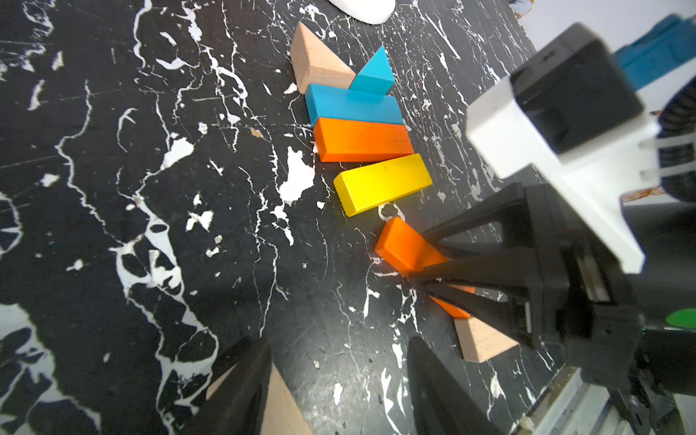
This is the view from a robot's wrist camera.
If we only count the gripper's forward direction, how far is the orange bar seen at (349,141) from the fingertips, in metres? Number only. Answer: 0.132
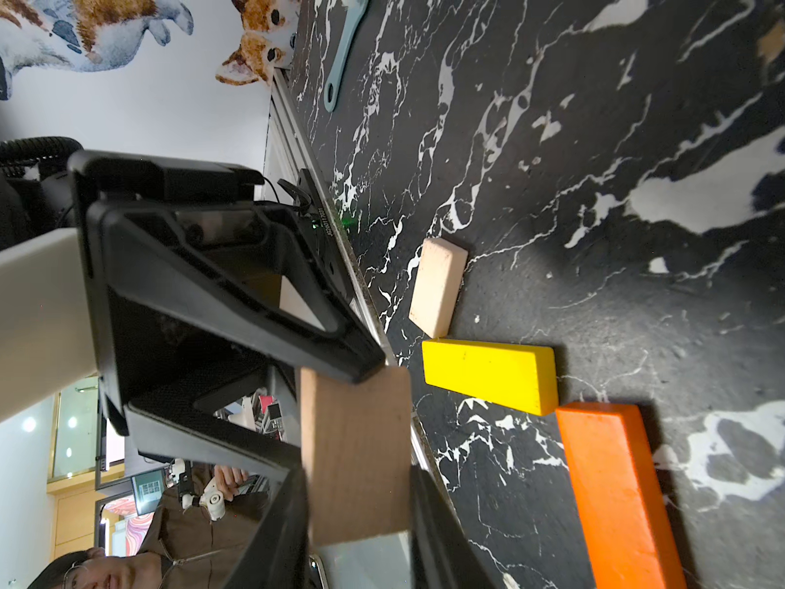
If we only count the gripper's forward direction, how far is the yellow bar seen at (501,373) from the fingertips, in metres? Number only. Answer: 0.082
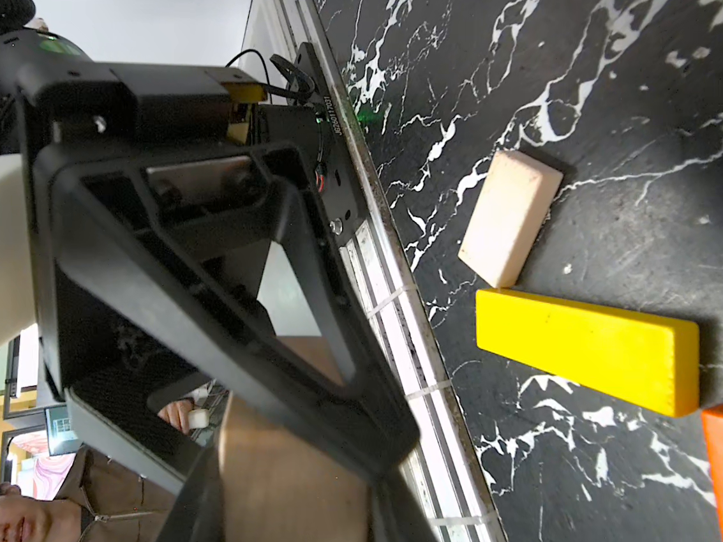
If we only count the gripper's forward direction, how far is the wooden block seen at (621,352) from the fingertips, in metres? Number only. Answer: 0.064
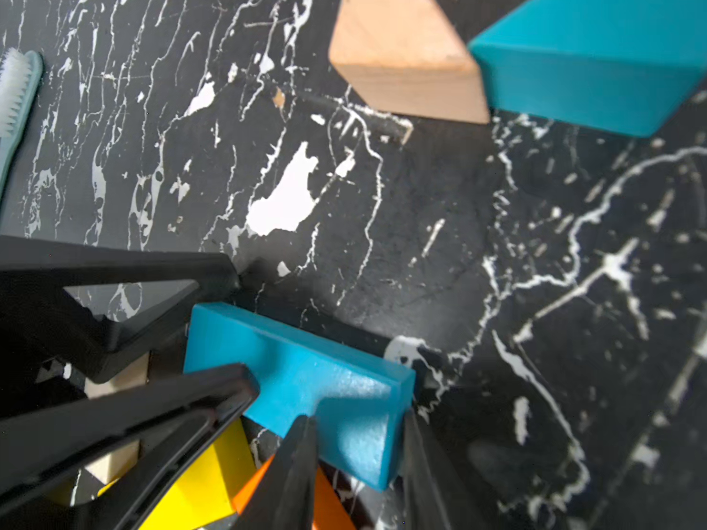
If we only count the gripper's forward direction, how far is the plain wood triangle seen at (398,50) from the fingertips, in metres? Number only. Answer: 0.027
